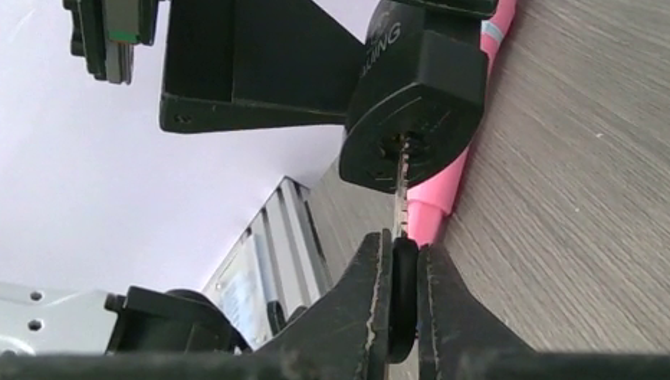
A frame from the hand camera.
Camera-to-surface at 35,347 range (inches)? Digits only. 13.5
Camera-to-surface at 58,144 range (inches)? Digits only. 25.2
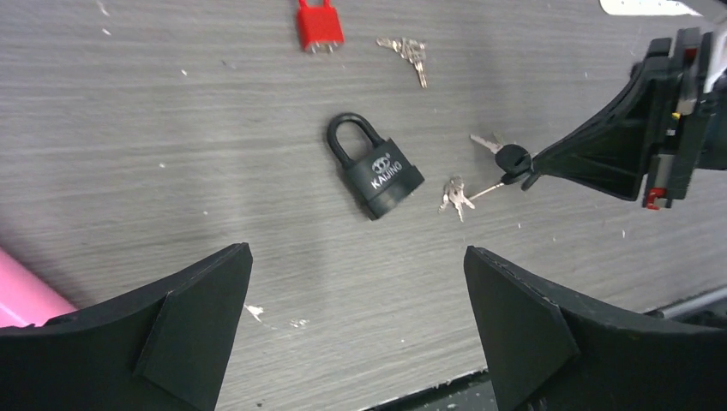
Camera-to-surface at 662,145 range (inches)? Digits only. 9.3
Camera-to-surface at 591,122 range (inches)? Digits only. 10.9
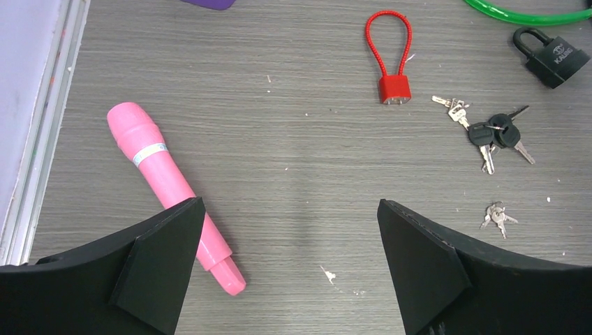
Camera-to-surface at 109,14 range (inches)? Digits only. 15.6
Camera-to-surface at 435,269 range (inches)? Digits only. 3.6
